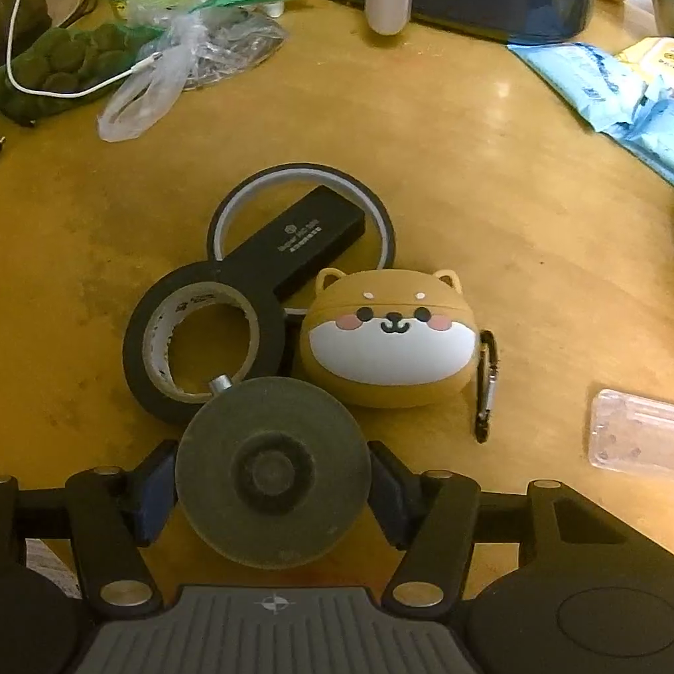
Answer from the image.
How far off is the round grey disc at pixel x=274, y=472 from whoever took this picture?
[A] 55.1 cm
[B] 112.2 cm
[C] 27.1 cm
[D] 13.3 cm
[D]
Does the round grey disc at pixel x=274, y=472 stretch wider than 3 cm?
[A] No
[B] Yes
[B]
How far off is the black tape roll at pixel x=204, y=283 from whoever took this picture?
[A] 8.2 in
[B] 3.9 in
[A]
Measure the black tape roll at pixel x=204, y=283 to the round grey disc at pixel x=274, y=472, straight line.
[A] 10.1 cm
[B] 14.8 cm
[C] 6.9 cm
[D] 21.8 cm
[A]
